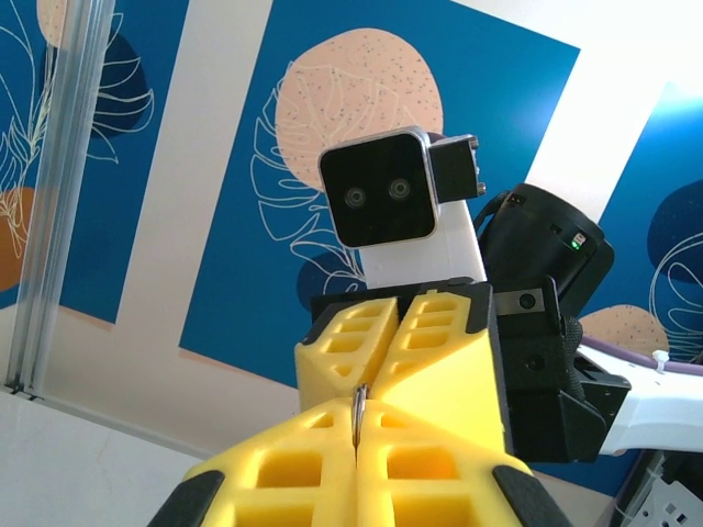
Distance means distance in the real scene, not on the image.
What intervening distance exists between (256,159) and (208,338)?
298 millimetres

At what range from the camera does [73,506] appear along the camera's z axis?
528mm

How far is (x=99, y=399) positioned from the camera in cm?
73.8

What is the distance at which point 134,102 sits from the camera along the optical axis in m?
0.627

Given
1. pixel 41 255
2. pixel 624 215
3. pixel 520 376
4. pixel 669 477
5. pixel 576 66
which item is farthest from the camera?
pixel 41 255

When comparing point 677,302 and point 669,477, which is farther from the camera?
point 677,302

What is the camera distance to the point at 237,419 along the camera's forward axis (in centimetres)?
73.0

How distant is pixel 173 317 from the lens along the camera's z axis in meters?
0.697

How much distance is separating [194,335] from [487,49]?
61.1 cm

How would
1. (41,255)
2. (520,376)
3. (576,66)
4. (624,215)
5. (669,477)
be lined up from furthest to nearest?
1. (41,255)
2. (624,215)
3. (576,66)
4. (669,477)
5. (520,376)

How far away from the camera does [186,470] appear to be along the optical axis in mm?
636

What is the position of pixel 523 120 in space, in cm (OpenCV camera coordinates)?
(23.9, -19.9, 59.9)

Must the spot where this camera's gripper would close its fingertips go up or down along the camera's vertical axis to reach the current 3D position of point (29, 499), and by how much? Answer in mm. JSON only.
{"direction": "down", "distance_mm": 252}

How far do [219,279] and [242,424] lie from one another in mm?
255

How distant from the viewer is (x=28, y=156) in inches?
23.33

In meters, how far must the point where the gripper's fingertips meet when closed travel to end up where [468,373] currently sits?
0.031

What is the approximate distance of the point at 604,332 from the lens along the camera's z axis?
25.90 inches

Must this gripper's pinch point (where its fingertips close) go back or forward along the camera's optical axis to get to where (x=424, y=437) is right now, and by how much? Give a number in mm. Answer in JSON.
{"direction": "back", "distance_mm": 21}

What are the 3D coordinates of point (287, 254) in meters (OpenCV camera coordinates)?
(-0.099, -0.013, 0.663)

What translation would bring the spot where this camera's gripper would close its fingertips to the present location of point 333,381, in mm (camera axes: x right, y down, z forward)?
(-6, -6, 11)

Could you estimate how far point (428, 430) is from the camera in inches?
2.96

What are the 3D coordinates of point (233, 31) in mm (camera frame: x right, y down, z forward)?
(-166, -323, 598)

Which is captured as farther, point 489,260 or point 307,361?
point 489,260

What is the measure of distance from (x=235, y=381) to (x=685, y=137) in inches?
30.03

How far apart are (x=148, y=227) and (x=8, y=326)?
10.61 inches

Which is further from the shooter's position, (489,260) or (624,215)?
(624,215)

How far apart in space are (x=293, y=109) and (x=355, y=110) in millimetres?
88
